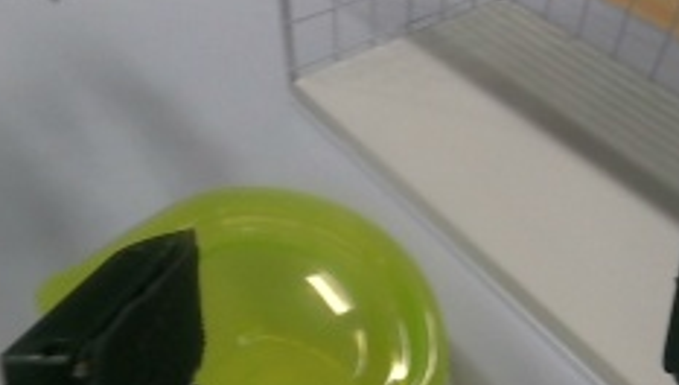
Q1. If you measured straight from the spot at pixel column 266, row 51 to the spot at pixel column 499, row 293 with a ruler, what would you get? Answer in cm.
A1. Roughly 20.8 cm in a straight line.

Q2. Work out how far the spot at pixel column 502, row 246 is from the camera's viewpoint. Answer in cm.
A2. That's 25.1 cm.

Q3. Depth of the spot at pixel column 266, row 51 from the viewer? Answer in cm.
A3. That's 38.0 cm.

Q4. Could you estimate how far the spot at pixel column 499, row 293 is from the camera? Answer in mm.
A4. I'd say 249 mm.

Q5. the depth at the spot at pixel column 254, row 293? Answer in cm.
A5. Somewhere near 19.4 cm.

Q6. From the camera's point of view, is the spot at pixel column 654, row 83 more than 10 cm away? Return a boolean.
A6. True

